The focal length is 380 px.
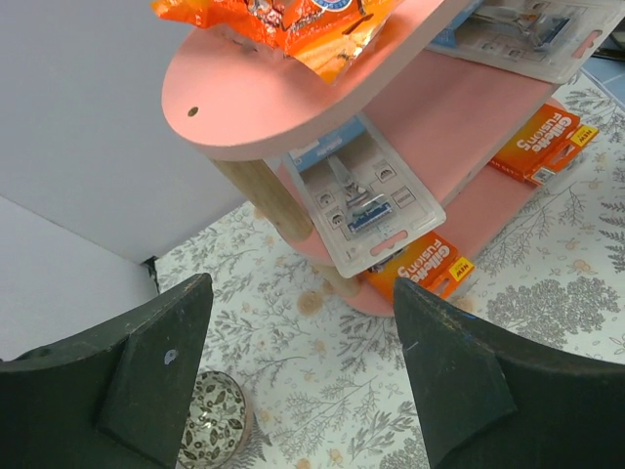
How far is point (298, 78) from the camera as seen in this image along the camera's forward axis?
217 mm

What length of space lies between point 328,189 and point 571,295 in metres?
0.304

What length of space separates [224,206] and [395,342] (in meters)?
0.396

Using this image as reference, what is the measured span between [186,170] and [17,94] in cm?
23.6

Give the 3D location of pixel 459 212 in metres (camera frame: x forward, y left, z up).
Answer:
(0.495, -0.201, 0.033)

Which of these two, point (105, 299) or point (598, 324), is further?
point (105, 299)

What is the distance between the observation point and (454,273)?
1.474 ft

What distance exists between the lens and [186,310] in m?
0.119

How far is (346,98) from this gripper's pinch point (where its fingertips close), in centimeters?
10.6

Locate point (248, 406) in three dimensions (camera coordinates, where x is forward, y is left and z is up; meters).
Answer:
(0.509, 0.075, -0.225)

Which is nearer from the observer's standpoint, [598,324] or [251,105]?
[251,105]

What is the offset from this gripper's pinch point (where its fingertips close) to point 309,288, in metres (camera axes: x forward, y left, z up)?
(0.421, -0.008, -0.057)

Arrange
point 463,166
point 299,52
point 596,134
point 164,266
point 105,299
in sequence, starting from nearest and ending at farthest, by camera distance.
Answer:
point 299,52, point 463,166, point 596,134, point 105,299, point 164,266

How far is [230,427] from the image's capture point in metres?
0.512

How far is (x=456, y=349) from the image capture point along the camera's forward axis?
0.288 feet

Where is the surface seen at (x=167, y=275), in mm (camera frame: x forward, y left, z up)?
(703, 252, -68)

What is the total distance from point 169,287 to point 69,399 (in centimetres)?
66.3

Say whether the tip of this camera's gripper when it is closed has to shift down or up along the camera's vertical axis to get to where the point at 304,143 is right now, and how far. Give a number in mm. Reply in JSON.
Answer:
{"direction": "up", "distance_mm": 71}

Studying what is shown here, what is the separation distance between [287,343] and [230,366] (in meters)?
0.096

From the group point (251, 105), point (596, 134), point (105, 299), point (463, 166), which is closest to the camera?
point (251, 105)

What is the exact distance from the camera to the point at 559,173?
1.626ft

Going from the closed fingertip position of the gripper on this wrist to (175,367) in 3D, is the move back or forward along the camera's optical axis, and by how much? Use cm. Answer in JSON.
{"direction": "back", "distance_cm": 4.0}

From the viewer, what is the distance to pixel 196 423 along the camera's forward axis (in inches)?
20.49

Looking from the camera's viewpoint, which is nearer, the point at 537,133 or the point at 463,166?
the point at 463,166

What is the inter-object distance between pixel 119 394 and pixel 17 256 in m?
0.544

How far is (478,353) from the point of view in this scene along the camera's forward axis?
0.254 ft

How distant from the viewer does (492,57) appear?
374mm
